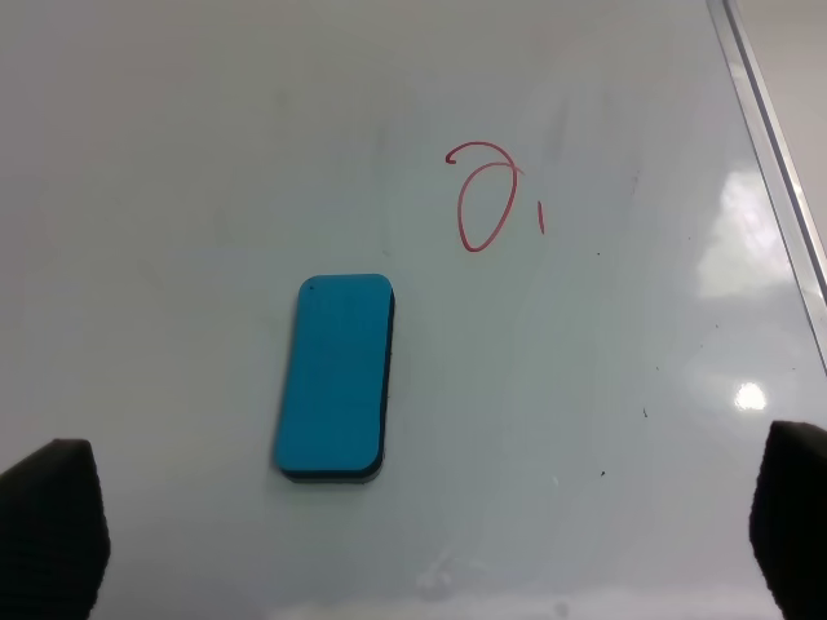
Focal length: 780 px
The whiteboard @ x=204, y=155 lies to the gripper's left.
